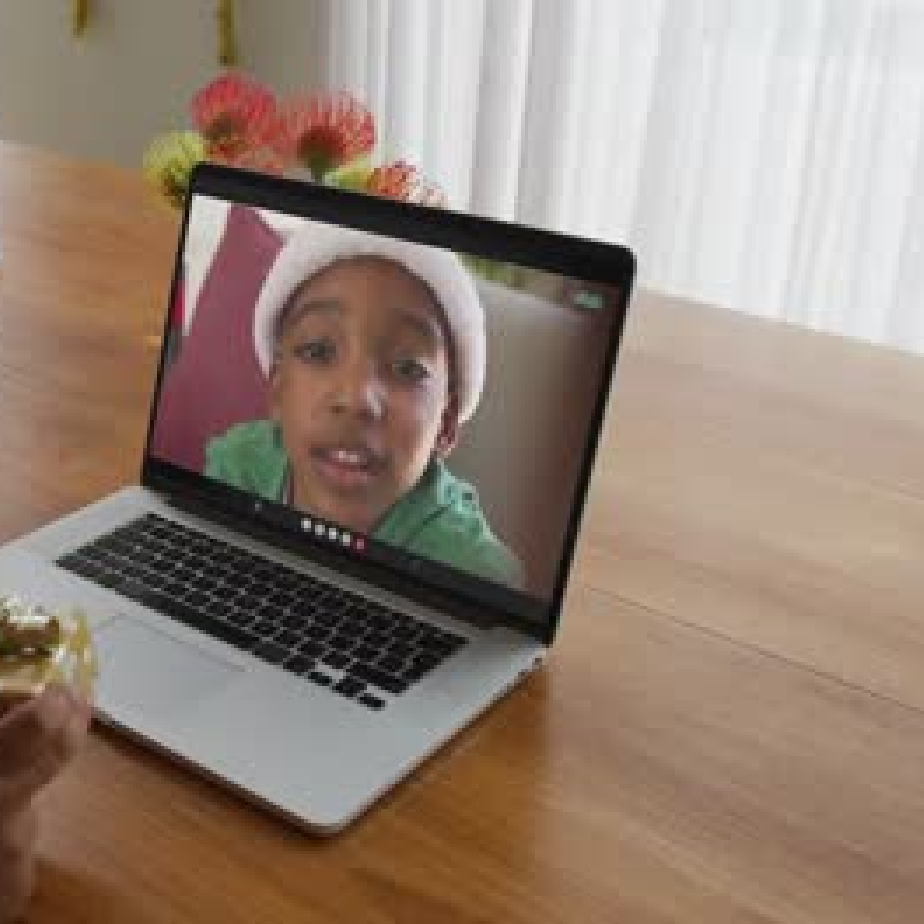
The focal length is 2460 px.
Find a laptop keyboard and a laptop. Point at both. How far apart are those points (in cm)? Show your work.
Laptop keyboard: at (267, 610), depth ≈ 149.0 cm
Laptop: at (334, 488), depth ≈ 151.3 cm
Gap across the image ≈ 8.5 cm
Depth gap = 151.3 - 149.0 = 2.3 cm
Straight-line distance = √(gap across the image² + depth gap²) = √(8.5² + 2.3²) = 8.8 cm
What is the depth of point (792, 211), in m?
2.660
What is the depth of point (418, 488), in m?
1.482
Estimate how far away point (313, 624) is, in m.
1.475
